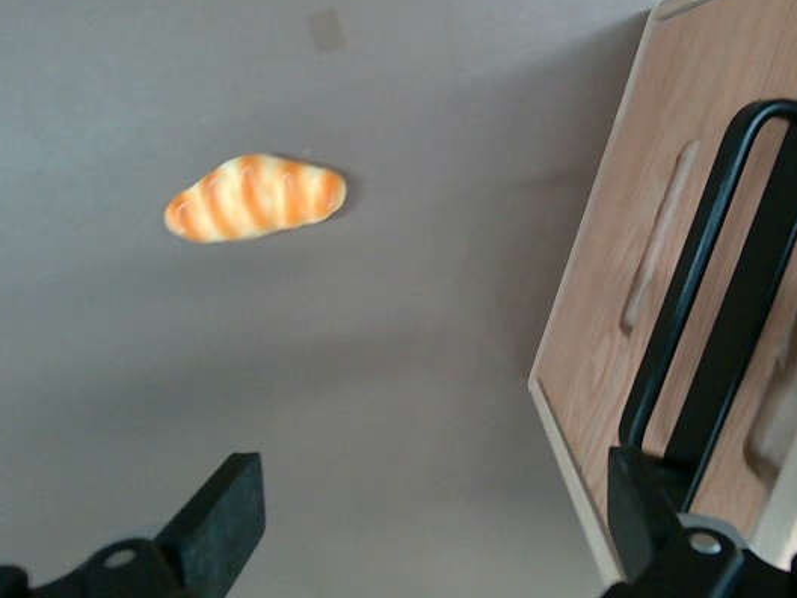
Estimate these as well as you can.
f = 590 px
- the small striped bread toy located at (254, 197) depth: 0.435 meters
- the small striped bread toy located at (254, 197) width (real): 0.061 meters
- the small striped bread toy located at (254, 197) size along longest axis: 0.133 meters
